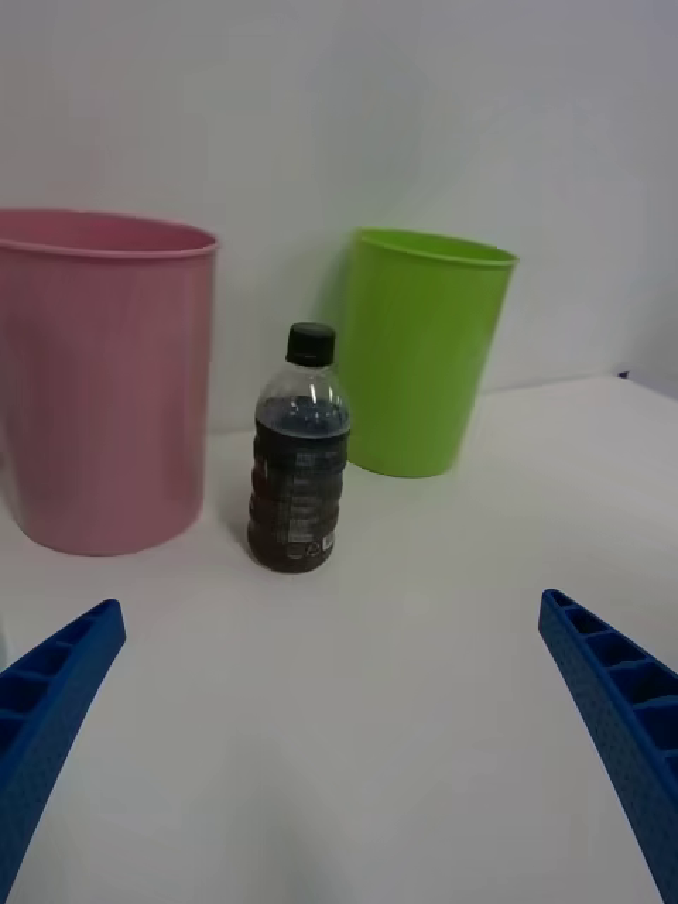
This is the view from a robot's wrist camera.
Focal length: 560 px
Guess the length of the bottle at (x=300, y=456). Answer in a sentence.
It's about 18.7 centimetres long.
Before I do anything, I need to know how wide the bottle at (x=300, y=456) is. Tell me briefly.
Somewhere near 6.6 centimetres.
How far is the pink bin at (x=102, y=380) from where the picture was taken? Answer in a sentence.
The pink bin at (x=102, y=380) sits about 34.8 centimetres away.
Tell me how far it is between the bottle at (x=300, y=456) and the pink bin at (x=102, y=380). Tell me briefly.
Roughly 13.4 centimetres.
